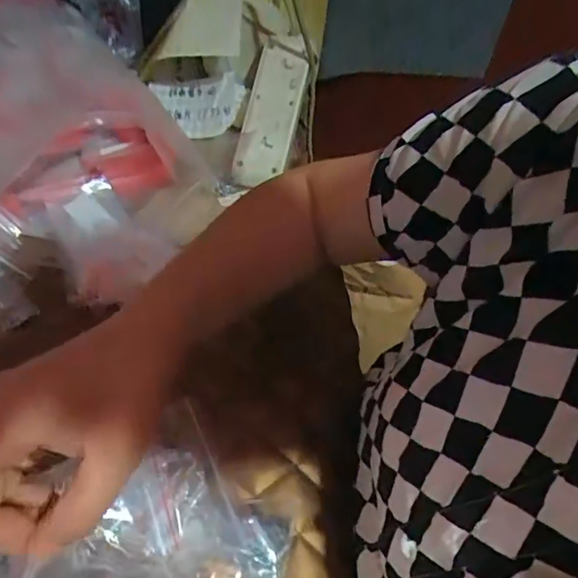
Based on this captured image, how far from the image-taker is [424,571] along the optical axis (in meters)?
0.295

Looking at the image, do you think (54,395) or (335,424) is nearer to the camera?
(54,395)

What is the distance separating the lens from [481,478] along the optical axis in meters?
0.283

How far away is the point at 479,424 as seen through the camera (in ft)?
0.940

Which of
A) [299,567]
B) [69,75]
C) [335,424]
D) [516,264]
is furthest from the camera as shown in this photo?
[69,75]

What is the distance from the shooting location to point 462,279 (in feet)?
1.039

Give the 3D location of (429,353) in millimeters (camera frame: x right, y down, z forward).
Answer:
(90, 41, 334)

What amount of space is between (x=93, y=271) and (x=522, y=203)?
0.399 m

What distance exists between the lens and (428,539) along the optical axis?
298 mm

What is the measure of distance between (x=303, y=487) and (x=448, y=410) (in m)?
0.158

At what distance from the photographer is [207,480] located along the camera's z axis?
36.8 centimetres

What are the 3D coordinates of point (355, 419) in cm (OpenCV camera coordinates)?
(5.9, 11.6, 46.5)

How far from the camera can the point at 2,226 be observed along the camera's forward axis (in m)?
0.477

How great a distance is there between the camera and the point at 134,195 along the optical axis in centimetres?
58.9

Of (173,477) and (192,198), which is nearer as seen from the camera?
(173,477)

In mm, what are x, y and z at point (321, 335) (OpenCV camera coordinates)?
(31, 44, 488)

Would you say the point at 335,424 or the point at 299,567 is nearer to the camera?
the point at 299,567

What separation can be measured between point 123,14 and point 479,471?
0.635 m

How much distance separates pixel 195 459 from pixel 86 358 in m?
0.152

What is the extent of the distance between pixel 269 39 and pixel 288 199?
1.113 ft

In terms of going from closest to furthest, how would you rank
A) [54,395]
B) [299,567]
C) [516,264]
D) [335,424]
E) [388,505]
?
1. [54,395]
2. [516,264]
3. [388,505]
4. [299,567]
5. [335,424]

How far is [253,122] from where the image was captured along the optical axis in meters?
0.601

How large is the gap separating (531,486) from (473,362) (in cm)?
6.9
